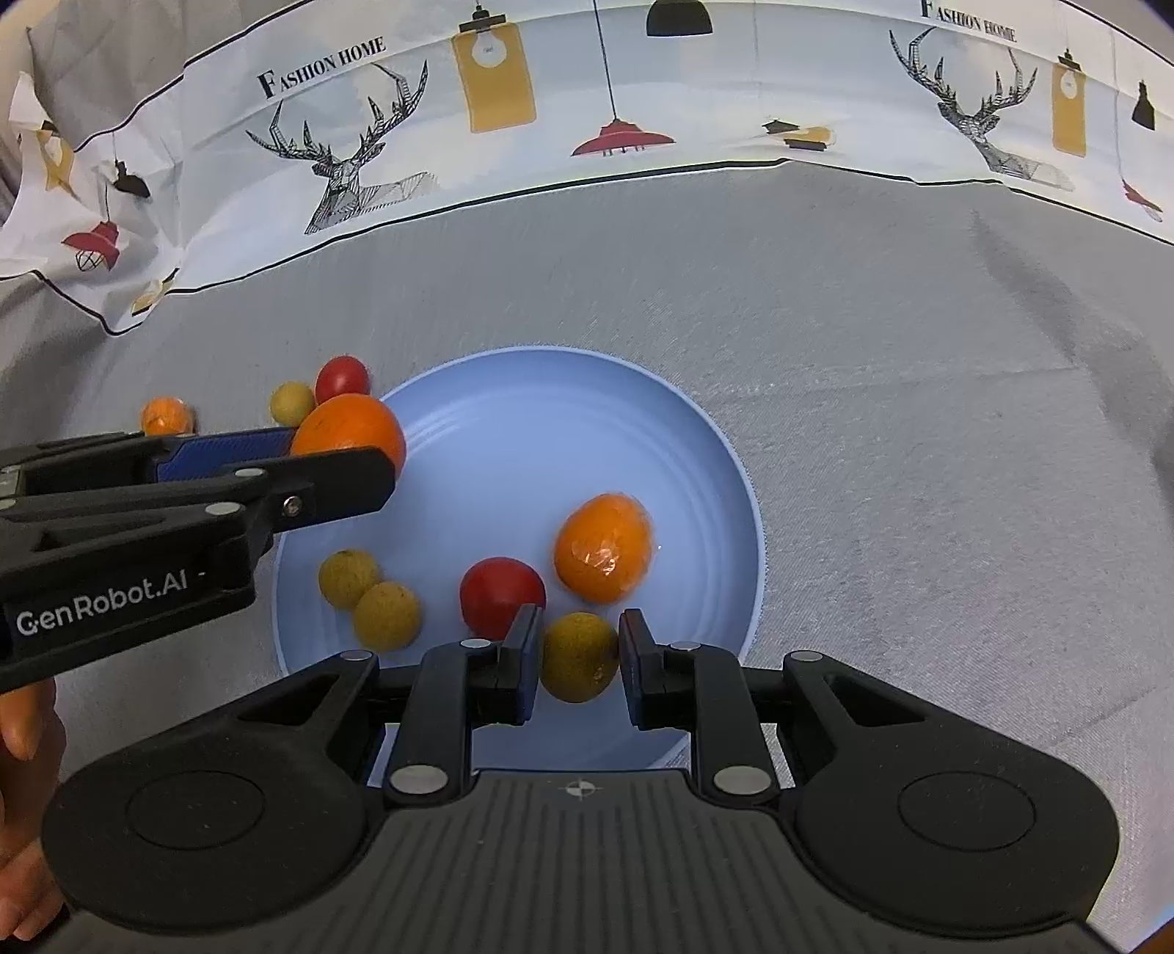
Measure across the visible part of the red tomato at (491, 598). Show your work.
Actual span ~ 3.2 cm
Edge pixels: (464, 620), (532, 568)
Span in the image = sqrt((532 - 464)**2 + (620 - 568)**2) = 86 px
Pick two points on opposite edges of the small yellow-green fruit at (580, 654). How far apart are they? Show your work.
Actual span ~ 2.4 cm
Edge pixels: (575, 704), (585, 612)
Span in the image = sqrt((585 - 575)**2 + (704 - 612)**2) = 93 px
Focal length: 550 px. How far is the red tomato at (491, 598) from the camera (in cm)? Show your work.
Distance from the camera = focal length * actual span / span in the image = 550 * 3.2 / 86 = 20.5 cm
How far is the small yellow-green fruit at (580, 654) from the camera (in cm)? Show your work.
Distance from the camera = focal length * actual span / span in the image = 550 * 2.4 / 93 = 14.2 cm
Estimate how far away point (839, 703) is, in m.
0.072
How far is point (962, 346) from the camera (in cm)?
24.5
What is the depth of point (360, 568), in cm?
21.4
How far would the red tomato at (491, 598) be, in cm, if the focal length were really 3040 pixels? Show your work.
Distance from the camera = focal length * actual span / span in the image = 3040 * 3.2 / 86 = 113.1 cm
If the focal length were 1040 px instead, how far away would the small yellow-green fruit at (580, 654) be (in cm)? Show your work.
Distance from the camera = focal length * actual span / span in the image = 1040 * 2.4 / 93 = 26.8 cm
